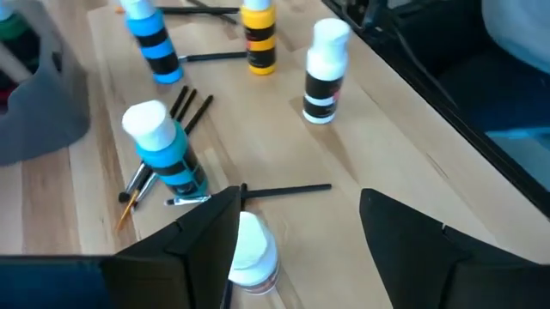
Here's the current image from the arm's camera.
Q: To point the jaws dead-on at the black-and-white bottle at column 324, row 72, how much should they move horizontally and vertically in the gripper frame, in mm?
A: 28 millimeters to the right / 43 millimeters up
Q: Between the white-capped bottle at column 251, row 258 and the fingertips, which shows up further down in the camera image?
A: the white-capped bottle at column 251, row 258
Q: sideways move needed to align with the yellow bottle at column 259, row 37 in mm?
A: 29 millimeters to the left
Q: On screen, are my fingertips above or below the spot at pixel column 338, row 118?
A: below
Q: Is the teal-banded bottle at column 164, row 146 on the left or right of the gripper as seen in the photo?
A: left
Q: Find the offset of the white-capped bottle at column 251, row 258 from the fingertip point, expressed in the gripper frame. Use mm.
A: 21 millimeters to the left / 29 millimeters down / 4 millimeters forward
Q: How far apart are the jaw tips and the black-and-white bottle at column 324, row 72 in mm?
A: around 149 millimeters
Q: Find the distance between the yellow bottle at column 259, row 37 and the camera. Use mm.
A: around 278 millimeters
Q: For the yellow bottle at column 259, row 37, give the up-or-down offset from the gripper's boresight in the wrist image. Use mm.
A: 73 millimeters up
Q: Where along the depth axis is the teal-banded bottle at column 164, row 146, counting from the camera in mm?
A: around 181 millimeters
